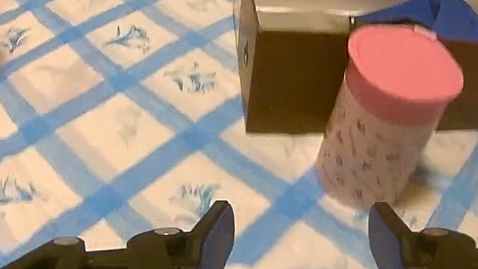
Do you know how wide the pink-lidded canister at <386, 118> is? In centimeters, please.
7.8 cm
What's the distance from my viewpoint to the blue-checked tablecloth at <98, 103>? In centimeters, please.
42.3 cm
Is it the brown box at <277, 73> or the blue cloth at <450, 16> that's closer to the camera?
the brown box
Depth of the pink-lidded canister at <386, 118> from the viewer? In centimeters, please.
31.7 cm
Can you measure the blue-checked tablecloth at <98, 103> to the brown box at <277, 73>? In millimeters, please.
187 mm
